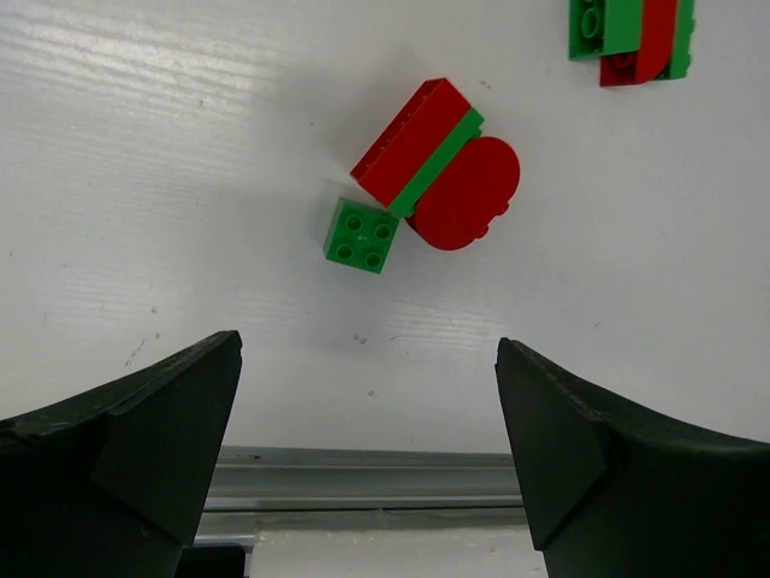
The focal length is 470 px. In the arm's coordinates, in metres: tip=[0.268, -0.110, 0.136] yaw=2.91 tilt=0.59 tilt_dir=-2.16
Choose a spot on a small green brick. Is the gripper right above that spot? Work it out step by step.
Small green brick: at (361, 235)
Where the gripper would land: (327, 258)
Error right in the picture ~ 0.018 m
Error up in the picture ~ 0.012 m
Picture right, in the arm's axes = (cos(yaw), sin(yaw)) = (cos(2.91), sin(2.91)) = (-0.973, 0.230)
Picture up, in the arm's axes = (-sin(yaw), cos(yaw)) = (-0.230, -0.973)
Move = error right * picture right + error up * picture up = 0.018 * (-0.973, 0.230) + 0.012 * (-0.230, -0.973) = (-0.020, -0.008) m
Goal = tip + move = (0.268, -0.110) + (-0.020, -0.008) = (0.248, -0.118) m
Distance to move = sqrt((-0.020)**2 + (-0.008)**2) = 0.022 m
Lined up (within 0.02 m)? 0.022 >= 0.02, so no
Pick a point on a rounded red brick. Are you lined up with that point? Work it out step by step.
Rounded red brick: at (467, 199)
Where the gripper would land: (327, 258)
Error right in the picture ~ 0.071 m
Error up in the picture ~ 0.032 m
Picture right, in the arm's axes = (cos(yaw), sin(yaw)) = (cos(2.91), sin(2.91)) = (-0.973, 0.230)
Picture up, in the arm's axes = (-sin(yaw), cos(yaw)) = (-0.230, -0.973)
Move = error right * picture right + error up * picture up = 0.071 * (-0.973, 0.230) + 0.032 * (-0.230, -0.973) = (-0.076, -0.015) m
Goal = tip + move = (0.268, -0.110) + (-0.076, -0.015) = (0.192, -0.125) m
Distance to move = sqrt((-0.076)**2 + (-0.015)**2) = 0.077 m
Lined up (within 0.02 m)? 0.077 >= 0.02, so no
